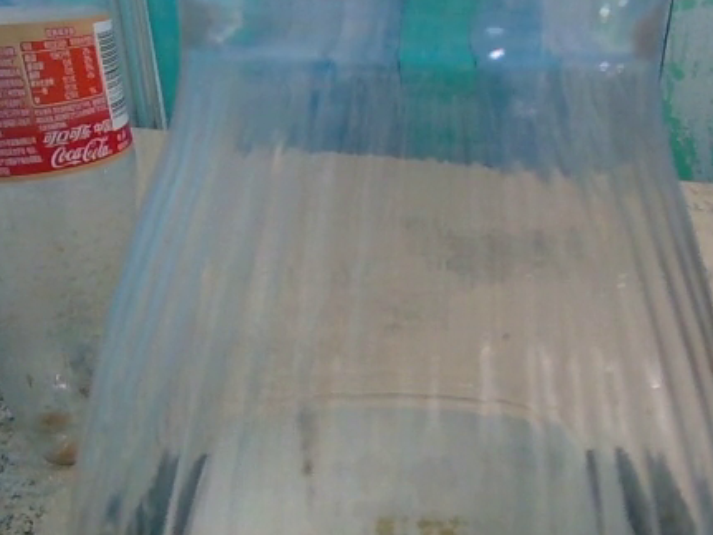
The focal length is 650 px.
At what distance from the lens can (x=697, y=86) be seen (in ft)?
1.816

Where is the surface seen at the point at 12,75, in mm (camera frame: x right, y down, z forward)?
(-98, -55, 190)

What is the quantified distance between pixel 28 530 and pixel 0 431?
0.063 meters

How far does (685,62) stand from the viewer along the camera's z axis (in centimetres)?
54.8

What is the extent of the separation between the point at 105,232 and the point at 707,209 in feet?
1.422

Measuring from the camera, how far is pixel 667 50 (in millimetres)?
548

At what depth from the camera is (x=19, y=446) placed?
270mm

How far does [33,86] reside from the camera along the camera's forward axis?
0.193m

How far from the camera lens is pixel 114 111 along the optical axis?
0.218 m

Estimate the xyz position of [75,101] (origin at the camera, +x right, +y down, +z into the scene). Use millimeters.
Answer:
(-86, -51, 202)

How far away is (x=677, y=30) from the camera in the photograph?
539 mm

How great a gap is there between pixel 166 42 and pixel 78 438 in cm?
56.5

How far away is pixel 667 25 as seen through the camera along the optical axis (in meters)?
0.541

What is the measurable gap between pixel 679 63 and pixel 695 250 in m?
0.232

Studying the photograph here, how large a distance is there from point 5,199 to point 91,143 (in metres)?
0.031

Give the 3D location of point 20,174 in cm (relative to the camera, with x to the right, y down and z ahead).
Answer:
(-10.2, -2.8, 20.3)

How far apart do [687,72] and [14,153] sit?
0.548 metres

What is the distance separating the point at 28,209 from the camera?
0.211 metres
